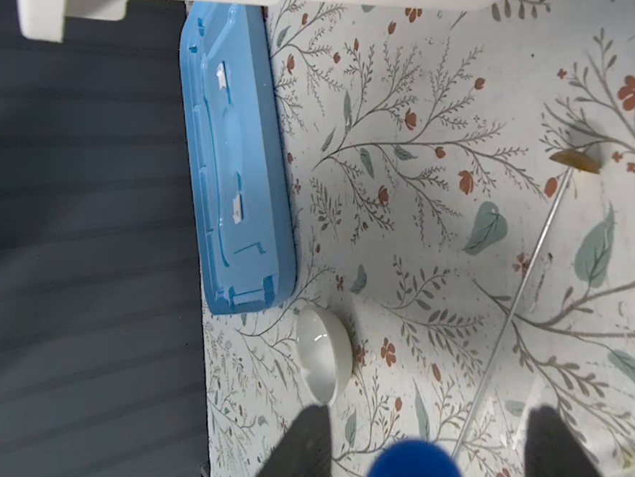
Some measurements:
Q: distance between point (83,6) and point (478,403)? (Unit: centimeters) 22.6 centimeters.
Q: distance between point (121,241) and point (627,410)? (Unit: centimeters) 67.5 centimeters.
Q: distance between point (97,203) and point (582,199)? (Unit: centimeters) 66.4 centimeters.
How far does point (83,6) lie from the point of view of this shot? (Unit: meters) 0.146 meters.
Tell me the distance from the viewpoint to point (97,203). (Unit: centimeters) 71.9 centimeters.
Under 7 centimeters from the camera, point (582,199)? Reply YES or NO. NO.
